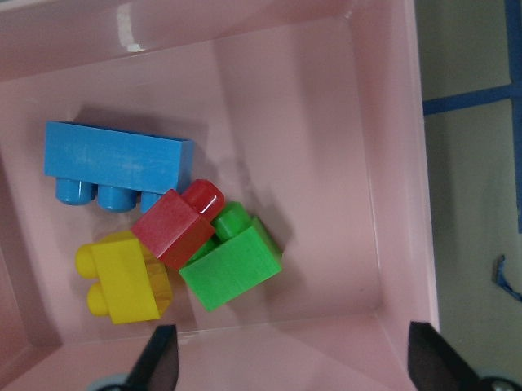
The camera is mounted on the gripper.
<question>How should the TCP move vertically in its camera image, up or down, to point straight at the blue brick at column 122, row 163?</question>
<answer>up</answer>
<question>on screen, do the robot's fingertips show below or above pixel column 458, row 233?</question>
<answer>below</answer>
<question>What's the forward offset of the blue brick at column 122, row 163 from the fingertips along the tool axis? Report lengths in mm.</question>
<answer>103 mm</answer>
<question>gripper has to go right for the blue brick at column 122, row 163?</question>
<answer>nope</answer>
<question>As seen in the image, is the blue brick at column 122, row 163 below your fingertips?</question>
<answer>nope</answer>
